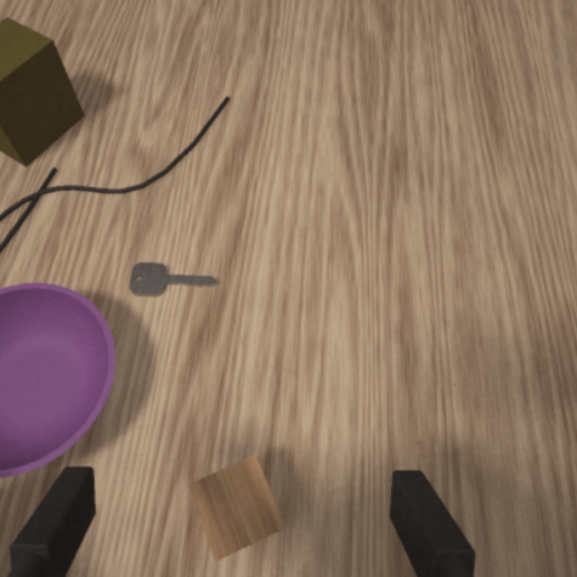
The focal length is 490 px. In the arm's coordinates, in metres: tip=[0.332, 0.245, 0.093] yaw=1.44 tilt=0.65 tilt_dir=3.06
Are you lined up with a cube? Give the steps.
Cube: pixel (236, 507)
Spot straight below the gripper: (247, 504)
Offset right in the picture ≈ -0.004 m
Offset up in the picture ≈ -0.001 m
Picture right, in the arm's axes = (cos(yaw), sin(yaw)) = (cos(1.44), sin(1.44)) = (0.130, 0.991)
Picture up, in the arm's axes = (-sin(yaw), cos(yaw)) = (-0.991, 0.130)
Move = offset right × picture right + offset up × picture up = -0.004 × (0.130, 0.991) + (-0.001) × (-0.991, 0.130) = (0.000, -0.004) m
Goal = tip + move = (0.332, 0.245) + (0.000, -0.004) = (0.332, 0.241) m
Distance to move = √(0.000² + (-0.004)²) = 0.004 m
Lined up (within 0.02 m)? 0.004 < 0.02, so yes
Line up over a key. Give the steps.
Key: pixel (160, 278)
Spot straight below the gripper: (247, 504)
Offset right in the picture ≈ -0.048 m
Offset up in the picture ≈ 0.112 m
Picture right, in the arm's axes = (cos(yaw), sin(yaw)) = (cos(1.44), sin(1.44)) = (0.130, 0.991)
Picture up, in the arm's axes = (-sin(yaw), cos(yaw)) = (-0.991, 0.130)
Move = offset right × picture right + offset up × picture up = -0.048 × (0.130, 0.991) + 0.112 × (-0.991, 0.130) = (-0.117, -0.033) m
Goal = tip + move = (0.332, 0.245) + (-0.117, -0.033) = (0.215, 0.212) m
Distance to move = √((-0.117)² + (-0.033)²) = 0.122 m
Lined up already (within 0.02 m)? 0.122 ≥ 0.02, so no
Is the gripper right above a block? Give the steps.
Block: pixel (13, 90)
Spot straight below the gripper: (247, 504)
Offset right in the picture ≈ -0.131 m
Offset up in the picture ≈ 0.209 m
Picture right, in the arm's axes = (cos(yaw), sin(yaw)) = (cos(1.44), sin(1.44)) = (0.130, 0.991)
Picture up, in the arm's axes = (-sin(yaw), cos(yaw)) = (-0.991, 0.130)
Move = offset right × picture right + offset up × picture up = -0.131 × (0.130, 0.991) + 0.209 × (-0.991, 0.130) = (-0.224, -0.103) m
Goal = tip + move = (0.332, 0.245) + (-0.224, -0.103) = (0.108, 0.142) m
Distance to move = √((-0.224)² + (-0.103)²) = 0.247 m
Lined up (within 0.02 m)? 0.247 ≥ 0.02, so no
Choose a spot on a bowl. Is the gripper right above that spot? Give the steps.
Bowl: pixel (13, 380)
Spot straight below the gripper: (247, 504)
Offset right in the picture ≈ -0.115 m
Offset up in the picture ≈ 0.055 m
Picture right, in the arm's axes = (cos(yaw), sin(yaw)) = (cos(1.44), sin(1.44)) = (0.130, 0.991)
Picture up, in the arm's axes = (-sin(yaw), cos(yaw)) = (-0.991, 0.130)
Move = offset right × picture right + offset up × picture up = -0.115 × (0.130, 0.991) + 0.055 × (-0.991, 0.130) = (-0.069, -0.107) m
Goal = tip + move = (0.332, 0.245) + (-0.069, -0.107) = (0.263, 0.138) m
Distance to move = √((-0.069)² + (-0.107)²) = 0.127 m
Lined up (within 0.02 m)? 0.127 ≥ 0.02, so no
